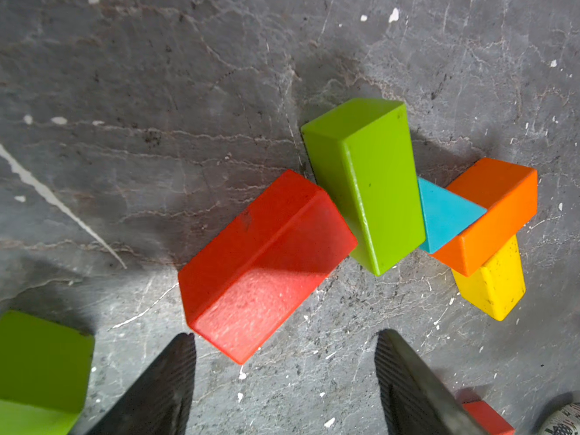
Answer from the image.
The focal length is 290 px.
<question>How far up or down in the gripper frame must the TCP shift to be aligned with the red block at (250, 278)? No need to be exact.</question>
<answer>up 2 cm</answer>
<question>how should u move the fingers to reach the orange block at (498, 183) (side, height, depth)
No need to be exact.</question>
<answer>right 11 cm, up 2 cm, forward 8 cm</answer>
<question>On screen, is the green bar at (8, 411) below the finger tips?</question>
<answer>yes</answer>
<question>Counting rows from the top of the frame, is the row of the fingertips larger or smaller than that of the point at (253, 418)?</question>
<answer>smaller</answer>
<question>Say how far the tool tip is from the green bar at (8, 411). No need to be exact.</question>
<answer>7 cm</answer>
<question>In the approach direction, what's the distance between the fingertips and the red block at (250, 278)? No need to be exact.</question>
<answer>1 cm</answer>
